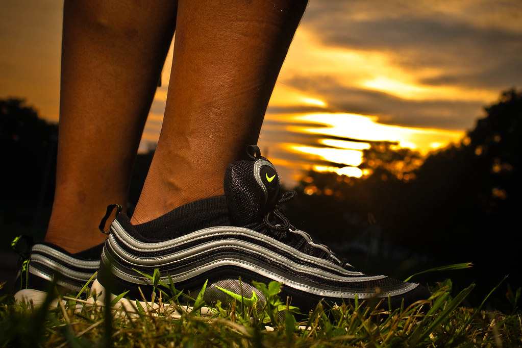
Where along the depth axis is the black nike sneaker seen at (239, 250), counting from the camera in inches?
17.0 inches.

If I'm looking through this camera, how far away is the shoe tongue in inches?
17.4 inches.

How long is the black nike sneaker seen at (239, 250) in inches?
10.8 inches.

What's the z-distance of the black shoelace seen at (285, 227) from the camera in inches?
17.8 inches.

